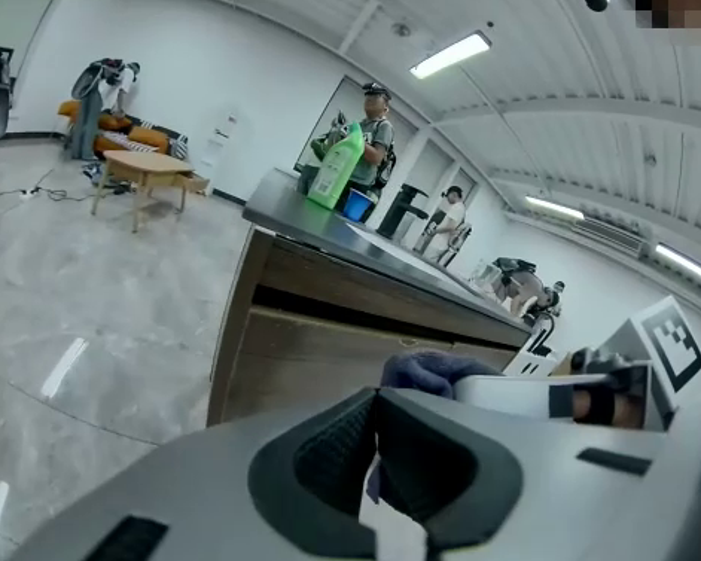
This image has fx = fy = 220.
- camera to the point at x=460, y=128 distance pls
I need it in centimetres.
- 314.5 centimetres
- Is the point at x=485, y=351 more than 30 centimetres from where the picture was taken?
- yep
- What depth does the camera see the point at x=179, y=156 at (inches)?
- 95.2 inches
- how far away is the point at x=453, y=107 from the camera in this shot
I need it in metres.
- 2.799 metres
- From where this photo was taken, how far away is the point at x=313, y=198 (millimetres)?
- 555 millimetres
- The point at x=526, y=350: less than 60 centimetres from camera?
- nope
